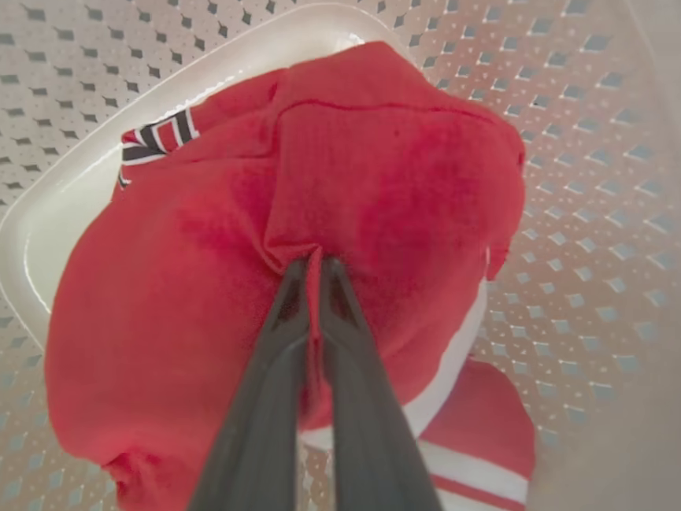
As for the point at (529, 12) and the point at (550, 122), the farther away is the point at (550, 122).
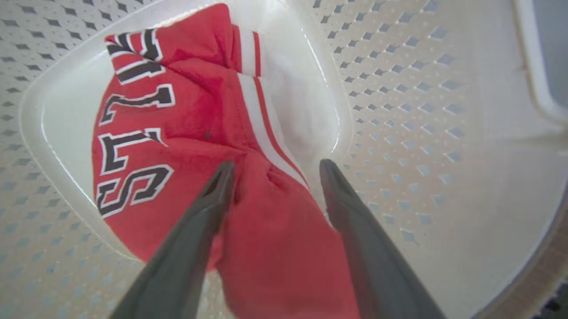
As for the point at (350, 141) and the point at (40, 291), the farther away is the point at (350, 141).
